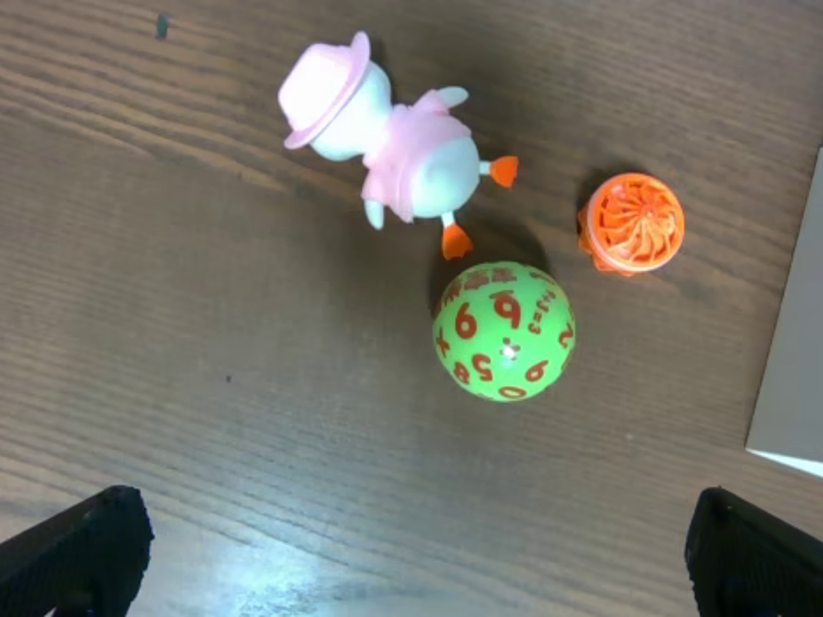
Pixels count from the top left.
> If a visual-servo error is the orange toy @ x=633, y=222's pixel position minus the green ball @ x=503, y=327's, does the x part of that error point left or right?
right
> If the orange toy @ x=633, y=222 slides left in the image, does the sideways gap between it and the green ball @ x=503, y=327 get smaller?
yes
